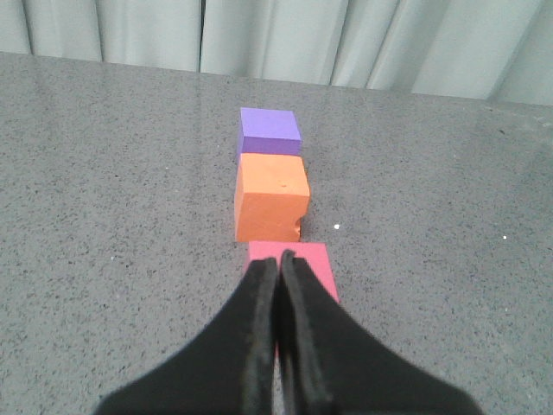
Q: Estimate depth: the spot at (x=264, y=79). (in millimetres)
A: 679 mm
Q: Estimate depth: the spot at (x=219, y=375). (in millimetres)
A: 64 mm
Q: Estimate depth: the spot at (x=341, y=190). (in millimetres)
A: 482 mm
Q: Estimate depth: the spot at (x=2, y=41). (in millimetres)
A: 606 mm
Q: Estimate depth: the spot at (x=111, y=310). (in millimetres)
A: 321 mm
